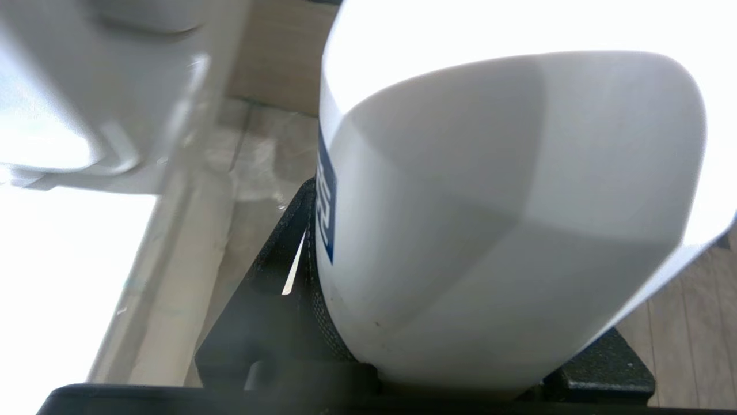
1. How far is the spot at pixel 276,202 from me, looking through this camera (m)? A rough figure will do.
0.63
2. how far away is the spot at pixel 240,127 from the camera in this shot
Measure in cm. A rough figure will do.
66
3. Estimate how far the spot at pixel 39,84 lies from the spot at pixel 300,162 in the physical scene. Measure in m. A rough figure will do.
0.55
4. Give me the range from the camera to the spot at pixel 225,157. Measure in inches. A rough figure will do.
25
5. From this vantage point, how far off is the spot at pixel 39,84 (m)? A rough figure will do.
0.12
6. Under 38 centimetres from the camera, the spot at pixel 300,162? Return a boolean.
false
